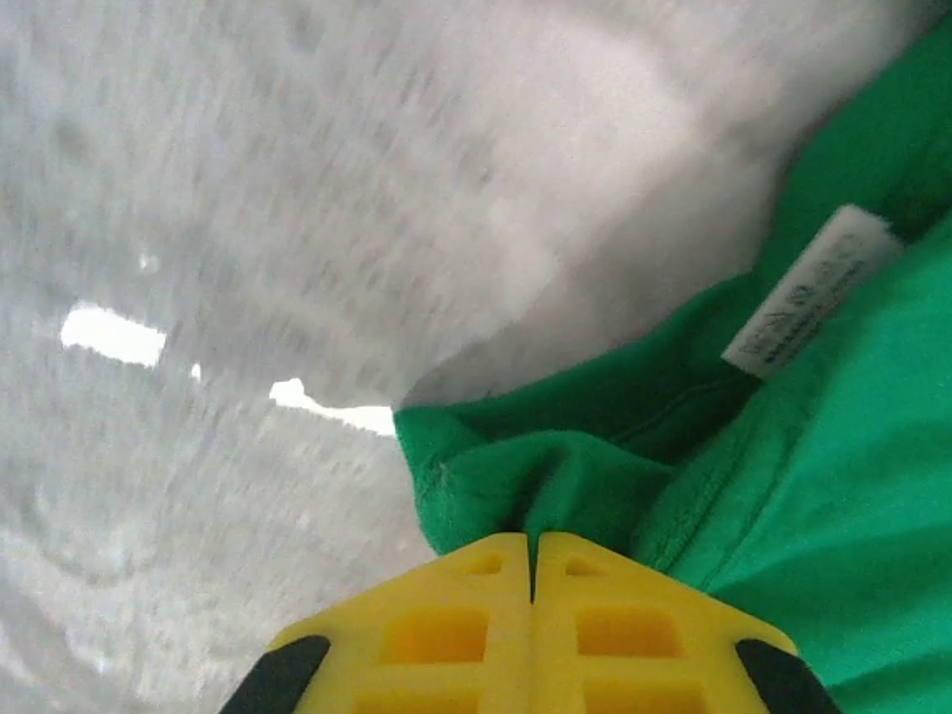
With columns numbered from the left edge, is the column shift that would bring the white sewn-in label near [812, 311] to the centre negative or positive?
=> negative
Answer false or true: in the wrist camera view, the gripper is to the left of the white sewn-in label near [812, 311].
=> true
